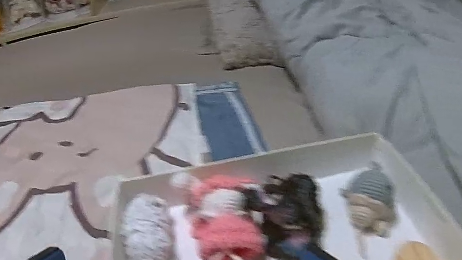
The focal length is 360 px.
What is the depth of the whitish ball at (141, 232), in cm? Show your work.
Actual size: about 5.4 cm
Edges: (119, 232), (173, 232)
Size in pixels = 173 - 119 = 54 px
Depth = focal length * actual size / size in pixels = 360 * 5.4 / 54 = 36.0 cm
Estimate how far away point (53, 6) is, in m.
1.125
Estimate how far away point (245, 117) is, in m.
0.555
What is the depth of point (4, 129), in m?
0.613
